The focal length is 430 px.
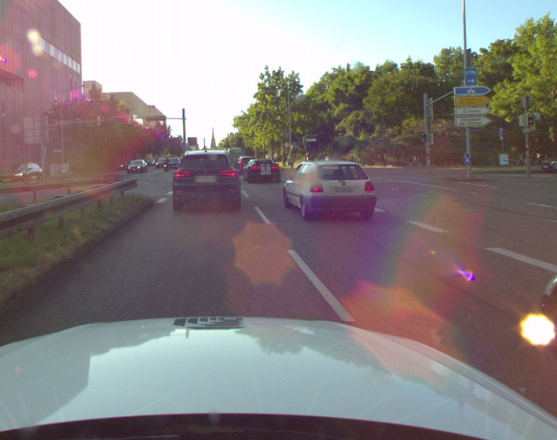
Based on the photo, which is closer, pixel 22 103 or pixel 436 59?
pixel 22 103

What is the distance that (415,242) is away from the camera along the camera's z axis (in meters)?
8.13

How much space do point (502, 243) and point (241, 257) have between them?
14.7 feet

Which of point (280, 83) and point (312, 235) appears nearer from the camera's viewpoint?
point (312, 235)

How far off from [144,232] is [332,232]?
391cm

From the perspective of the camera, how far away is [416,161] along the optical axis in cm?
4177

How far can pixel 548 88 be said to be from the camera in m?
36.4

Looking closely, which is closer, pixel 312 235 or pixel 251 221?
pixel 312 235

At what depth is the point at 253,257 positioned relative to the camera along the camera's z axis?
6878 millimetres

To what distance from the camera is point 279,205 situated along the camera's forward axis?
13.6 m

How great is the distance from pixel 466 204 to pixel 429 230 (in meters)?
5.08

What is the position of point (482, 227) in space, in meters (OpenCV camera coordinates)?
(4.11, 0.08, 9.84)

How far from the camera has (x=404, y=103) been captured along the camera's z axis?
48209 mm

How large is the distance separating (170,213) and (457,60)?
231ft

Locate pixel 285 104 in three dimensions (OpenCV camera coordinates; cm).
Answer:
(64, -1304, 4847)

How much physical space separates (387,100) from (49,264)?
48.1 meters

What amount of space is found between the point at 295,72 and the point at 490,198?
38080 millimetres

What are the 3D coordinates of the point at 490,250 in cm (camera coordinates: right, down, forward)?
(329, 41, 766)

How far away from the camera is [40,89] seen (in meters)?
52.8

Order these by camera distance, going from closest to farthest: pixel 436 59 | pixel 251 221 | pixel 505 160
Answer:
1. pixel 251 221
2. pixel 505 160
3. pixel 436 59

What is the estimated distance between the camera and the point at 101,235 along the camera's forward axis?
7498 mm

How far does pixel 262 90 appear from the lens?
1978 inches

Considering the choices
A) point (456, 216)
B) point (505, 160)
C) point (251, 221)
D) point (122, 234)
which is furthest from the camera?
point (505, 160)
